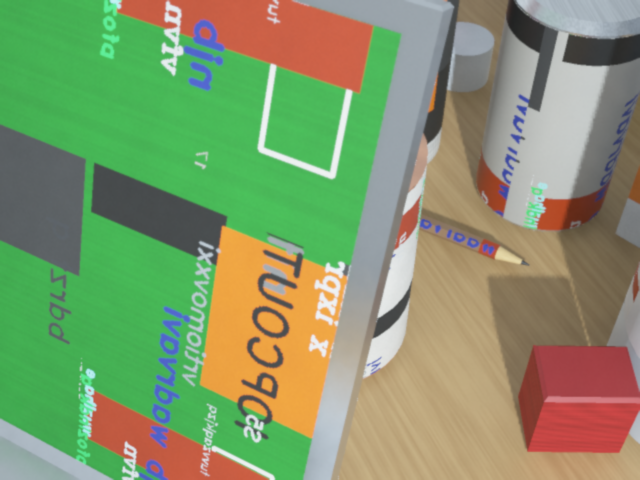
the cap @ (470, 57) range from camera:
20.4 inches
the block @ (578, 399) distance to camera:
13.5 inches
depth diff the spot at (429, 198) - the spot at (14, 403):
5.0 inches
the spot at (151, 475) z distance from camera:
12.9 inches
